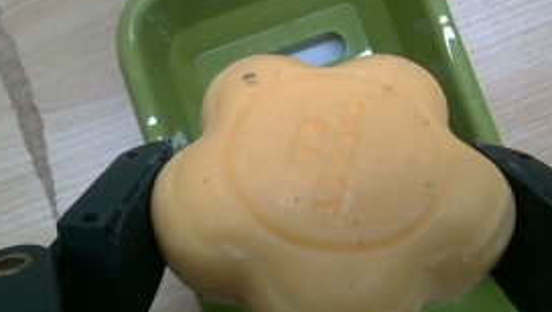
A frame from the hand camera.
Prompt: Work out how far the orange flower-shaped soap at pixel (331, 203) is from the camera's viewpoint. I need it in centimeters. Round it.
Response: 6

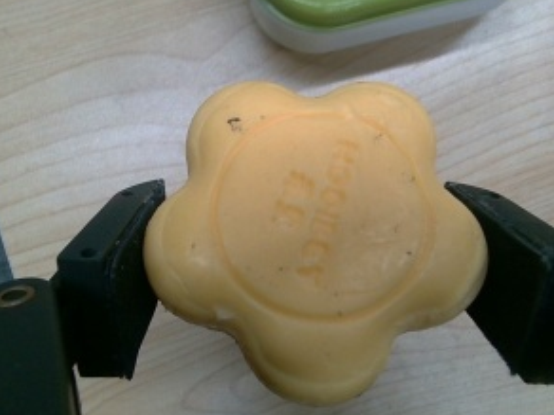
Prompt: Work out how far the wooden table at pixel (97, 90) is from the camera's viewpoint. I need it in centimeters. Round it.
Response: 15

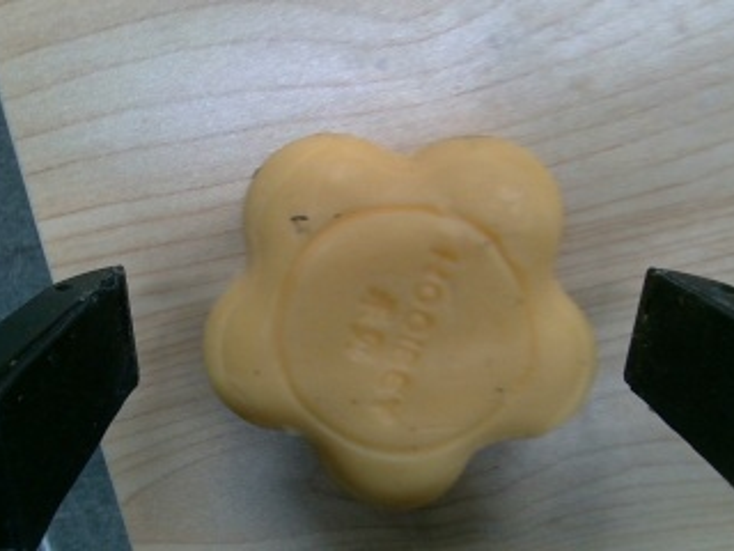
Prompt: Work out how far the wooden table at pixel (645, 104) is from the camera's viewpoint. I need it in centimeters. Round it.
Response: 10

